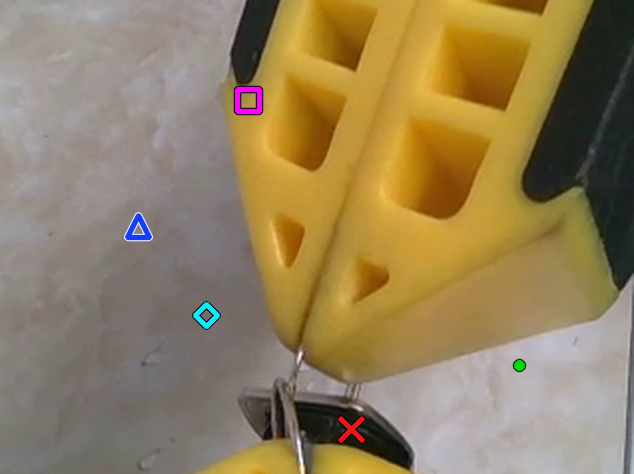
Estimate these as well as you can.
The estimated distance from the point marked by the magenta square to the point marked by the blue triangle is 13.4 inches.
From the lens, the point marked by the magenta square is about 4.0 inches away.
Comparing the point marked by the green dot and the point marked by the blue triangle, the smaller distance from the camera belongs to the point marked by the green dot.
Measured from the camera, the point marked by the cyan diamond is 15.4 inches away.
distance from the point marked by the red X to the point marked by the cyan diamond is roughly 11.5 inches
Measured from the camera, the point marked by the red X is 4.1 inches away.
